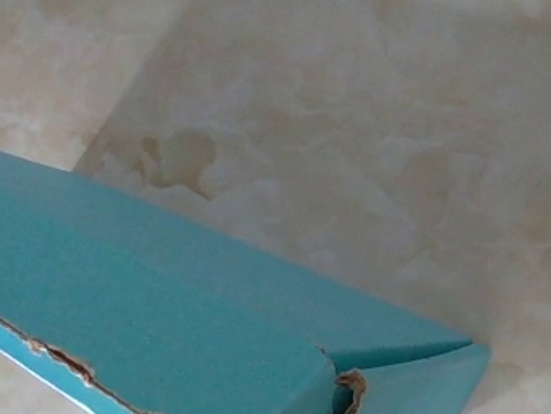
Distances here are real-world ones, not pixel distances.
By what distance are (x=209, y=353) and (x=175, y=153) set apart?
0.601 feet

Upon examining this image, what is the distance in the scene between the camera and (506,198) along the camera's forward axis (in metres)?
0.21

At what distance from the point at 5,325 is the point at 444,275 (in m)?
0.15

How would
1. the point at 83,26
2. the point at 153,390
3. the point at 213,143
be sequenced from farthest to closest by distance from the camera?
the point at 83,26
the point at 213,143
the point at 153,390

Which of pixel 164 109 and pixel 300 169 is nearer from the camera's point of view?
pixel 300 169

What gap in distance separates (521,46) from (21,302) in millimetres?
178

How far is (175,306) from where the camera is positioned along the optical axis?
0.11 metres

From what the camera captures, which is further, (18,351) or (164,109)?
(164,109)

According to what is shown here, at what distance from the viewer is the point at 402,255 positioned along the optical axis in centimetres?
22.4

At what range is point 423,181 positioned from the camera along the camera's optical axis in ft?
0.74

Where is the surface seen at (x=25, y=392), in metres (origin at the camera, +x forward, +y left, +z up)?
(0.299, 0.122, -0.090)

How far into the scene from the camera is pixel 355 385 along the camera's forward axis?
0.11m

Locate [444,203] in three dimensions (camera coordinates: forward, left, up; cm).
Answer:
(22.0, -5.8, 0.1)

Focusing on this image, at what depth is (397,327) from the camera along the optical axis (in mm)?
172

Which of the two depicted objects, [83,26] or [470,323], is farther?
[83,26]

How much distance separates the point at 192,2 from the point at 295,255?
0.12 meters

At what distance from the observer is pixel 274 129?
254mm

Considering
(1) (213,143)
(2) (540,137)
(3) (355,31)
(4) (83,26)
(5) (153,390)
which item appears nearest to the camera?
(5) (153,390)

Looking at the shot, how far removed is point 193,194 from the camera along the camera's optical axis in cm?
26.8

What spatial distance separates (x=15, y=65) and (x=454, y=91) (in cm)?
22.3

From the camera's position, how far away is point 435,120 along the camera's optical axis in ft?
0.74

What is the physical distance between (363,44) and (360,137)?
0.03m

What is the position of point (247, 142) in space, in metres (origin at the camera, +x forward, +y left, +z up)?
(0.260, 0.011, 0.025)
